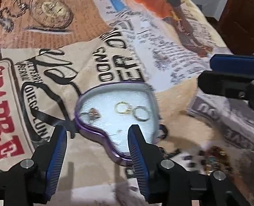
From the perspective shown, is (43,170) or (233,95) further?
(233,95)

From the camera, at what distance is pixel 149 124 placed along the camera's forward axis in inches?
8.33

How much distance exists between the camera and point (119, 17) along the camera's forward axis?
472 mm

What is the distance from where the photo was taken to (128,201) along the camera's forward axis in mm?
174

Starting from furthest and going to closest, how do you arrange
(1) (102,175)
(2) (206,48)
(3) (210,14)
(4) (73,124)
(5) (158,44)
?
(3) (210,14), (2) (206,48), (5) (158,44), (4) (73,124), (1) (102,175)

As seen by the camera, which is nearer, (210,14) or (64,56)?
(64,56)

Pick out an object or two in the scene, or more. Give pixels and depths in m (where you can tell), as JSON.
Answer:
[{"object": "stone ring", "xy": [93, 114]}, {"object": "gold ring", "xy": [122, 107]}, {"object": "heart-shaped purple tray", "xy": [77, 114], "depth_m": 0.195}, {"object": "silver ring", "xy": [141, 113]}, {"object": "bedspread", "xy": [39, 78], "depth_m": 0.240}]

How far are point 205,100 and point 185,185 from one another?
195mm

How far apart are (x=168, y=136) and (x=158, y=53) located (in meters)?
0.16

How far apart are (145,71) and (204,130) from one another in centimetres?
13.5

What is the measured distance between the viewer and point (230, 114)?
0.25m

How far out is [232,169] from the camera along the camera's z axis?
0.598ft

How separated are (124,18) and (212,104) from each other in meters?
0.33

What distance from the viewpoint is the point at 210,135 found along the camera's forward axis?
20.5 cm

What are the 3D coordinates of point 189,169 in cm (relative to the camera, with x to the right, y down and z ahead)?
(6.8, 7.2, 17.5)

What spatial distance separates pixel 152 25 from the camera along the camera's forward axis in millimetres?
395

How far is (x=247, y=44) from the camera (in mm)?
1606

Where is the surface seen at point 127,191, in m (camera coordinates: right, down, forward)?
(0.004, 0.098, 0.183)
